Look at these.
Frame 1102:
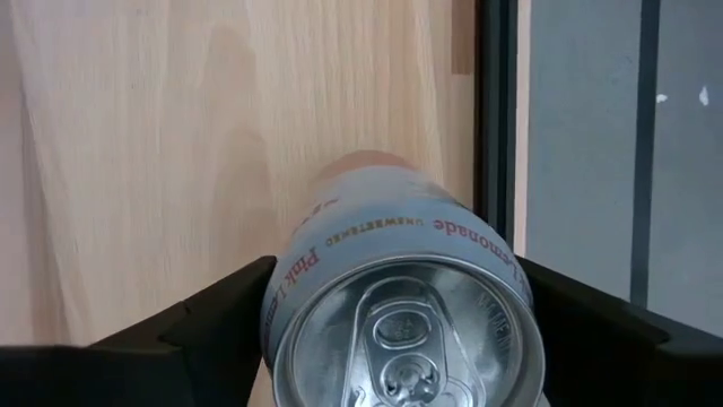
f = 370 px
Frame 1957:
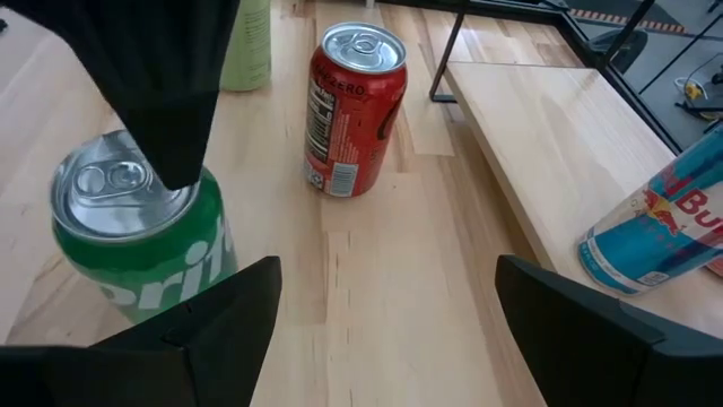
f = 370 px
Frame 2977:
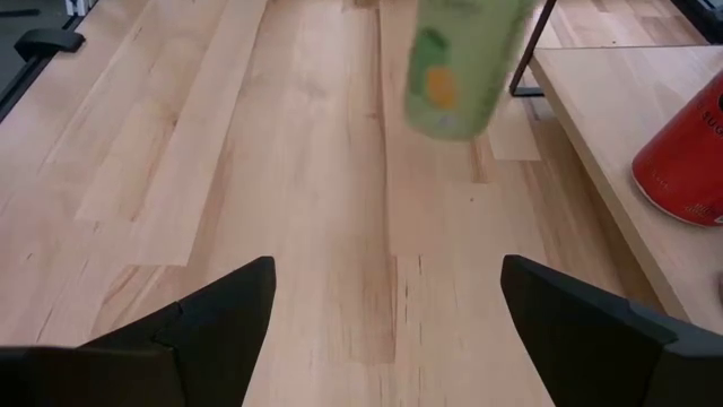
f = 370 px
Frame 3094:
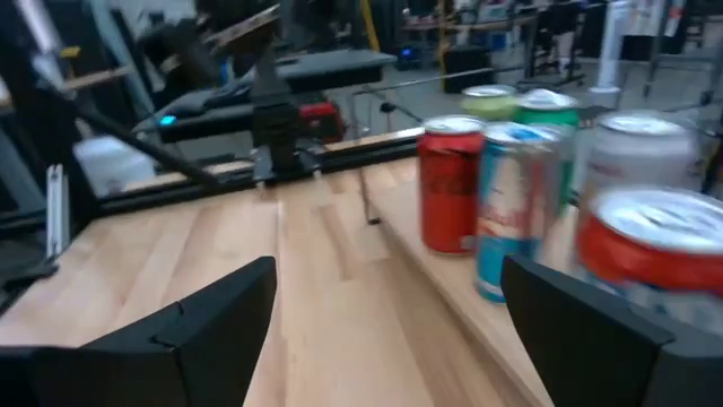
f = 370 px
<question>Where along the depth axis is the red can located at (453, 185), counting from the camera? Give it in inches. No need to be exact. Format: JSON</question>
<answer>{"answer_in": 12}</answer>
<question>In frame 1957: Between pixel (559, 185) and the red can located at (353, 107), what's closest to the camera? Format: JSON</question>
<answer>{"answer": "red can located at (353, 107)"}</answer>
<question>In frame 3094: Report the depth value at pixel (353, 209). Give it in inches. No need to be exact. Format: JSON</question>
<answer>{"answer_in": 22}</answer>
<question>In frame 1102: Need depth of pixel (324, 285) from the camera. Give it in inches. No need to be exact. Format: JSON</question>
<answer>{"answer_in": 3}</answer>
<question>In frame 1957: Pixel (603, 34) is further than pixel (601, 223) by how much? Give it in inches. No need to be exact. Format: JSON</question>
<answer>{"answer_in": 11}</answer>
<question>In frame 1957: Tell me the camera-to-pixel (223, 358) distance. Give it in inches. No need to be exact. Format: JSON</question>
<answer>{"answer_in": 3}</answer>
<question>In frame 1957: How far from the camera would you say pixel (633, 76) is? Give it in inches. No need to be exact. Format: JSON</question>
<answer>{"answer_in": 86}</answer>
